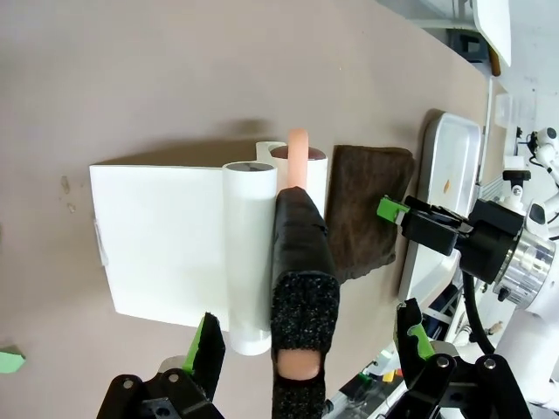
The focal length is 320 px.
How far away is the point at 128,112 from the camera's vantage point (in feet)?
0.553

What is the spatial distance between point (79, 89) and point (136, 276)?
0.117 meters

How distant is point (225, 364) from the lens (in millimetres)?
289

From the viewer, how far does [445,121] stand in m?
0.476

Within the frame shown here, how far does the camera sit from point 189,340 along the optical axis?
0.248 meters

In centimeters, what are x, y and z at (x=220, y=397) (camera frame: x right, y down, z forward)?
(-6.4, 19.7, 29.7)

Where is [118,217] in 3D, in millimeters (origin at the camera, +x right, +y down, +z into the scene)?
(-94, 2, 169)

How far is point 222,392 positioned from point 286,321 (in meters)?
0.270

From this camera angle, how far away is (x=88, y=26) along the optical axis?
0.133m

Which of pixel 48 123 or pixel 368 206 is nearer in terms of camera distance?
pixel 48 123

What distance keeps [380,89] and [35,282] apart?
0.376 meters

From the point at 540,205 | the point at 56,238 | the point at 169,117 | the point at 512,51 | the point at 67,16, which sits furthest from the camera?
the point at 512,51

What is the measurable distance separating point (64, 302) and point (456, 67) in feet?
2.225

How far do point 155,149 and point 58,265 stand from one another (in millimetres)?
97

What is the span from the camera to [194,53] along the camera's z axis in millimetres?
185

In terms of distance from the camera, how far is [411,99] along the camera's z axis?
1.300 ft

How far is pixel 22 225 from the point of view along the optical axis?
0.139 meters

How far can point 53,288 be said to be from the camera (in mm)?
161

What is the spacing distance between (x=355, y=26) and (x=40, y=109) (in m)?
0.291

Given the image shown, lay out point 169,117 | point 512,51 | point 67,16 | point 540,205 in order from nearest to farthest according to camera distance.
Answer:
point 67,16
point 169,117
point 540,205
point 512,51

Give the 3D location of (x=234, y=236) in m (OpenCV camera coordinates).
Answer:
(-0.022, 0.011, 0.149)

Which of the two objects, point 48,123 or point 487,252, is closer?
point 48,123
